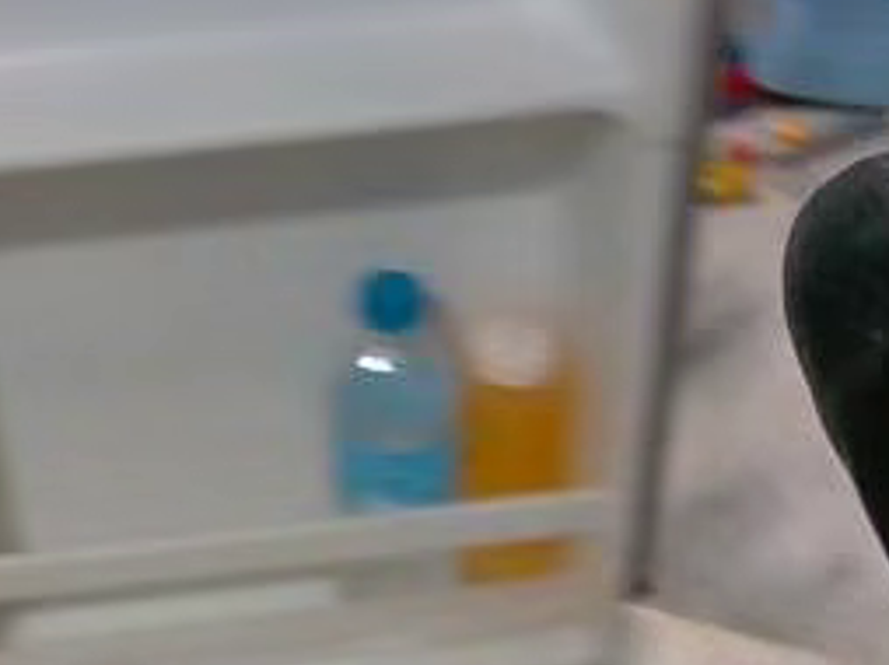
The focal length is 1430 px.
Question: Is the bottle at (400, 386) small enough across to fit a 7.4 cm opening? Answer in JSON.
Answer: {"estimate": true}

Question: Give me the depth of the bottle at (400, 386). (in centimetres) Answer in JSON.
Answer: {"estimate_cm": 65.3}

